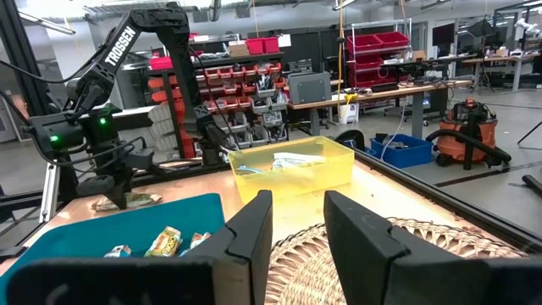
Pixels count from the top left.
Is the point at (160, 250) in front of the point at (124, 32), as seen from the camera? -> Yes.
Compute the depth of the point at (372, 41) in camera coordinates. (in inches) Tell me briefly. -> 174.8 inches from the camera.
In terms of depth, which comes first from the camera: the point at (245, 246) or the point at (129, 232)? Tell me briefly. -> The point at (245, 246) is closer to the camera.
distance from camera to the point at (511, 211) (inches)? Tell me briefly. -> Looks like 74.0 inches.
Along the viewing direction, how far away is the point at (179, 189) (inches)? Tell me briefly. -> Roughly 26.9 inches.
